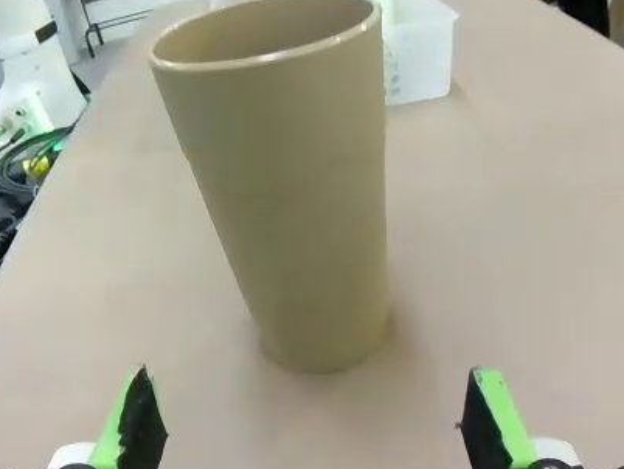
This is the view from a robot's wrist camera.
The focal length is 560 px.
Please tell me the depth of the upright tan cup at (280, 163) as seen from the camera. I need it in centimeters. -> approx. 18.3 centimetres
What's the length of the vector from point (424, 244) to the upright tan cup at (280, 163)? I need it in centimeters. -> approx. 16.4 centimetres
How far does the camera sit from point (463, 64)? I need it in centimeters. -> approx. 52.9 centimetres
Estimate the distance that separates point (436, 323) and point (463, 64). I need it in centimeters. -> approx. 34.2 centimetres
